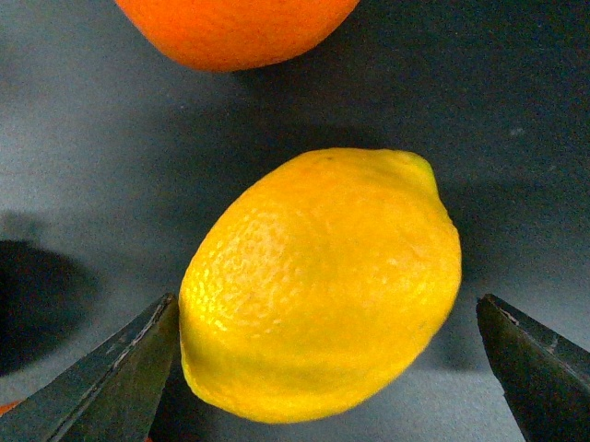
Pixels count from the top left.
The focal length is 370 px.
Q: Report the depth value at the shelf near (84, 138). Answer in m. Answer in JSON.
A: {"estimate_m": 0.155}
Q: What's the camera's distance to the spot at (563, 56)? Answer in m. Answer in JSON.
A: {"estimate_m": 0.129}
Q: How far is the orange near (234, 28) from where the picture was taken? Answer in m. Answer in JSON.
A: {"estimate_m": 0.089}
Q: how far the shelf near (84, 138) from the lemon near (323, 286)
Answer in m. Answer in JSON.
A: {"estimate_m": 0.133}
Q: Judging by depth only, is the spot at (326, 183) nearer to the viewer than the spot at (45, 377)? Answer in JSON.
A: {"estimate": true}
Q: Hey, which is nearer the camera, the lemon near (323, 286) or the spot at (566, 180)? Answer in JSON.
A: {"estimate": "lemon near (323, 286)"}
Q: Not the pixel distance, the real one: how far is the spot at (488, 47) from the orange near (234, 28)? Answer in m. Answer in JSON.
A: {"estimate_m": 0.098}
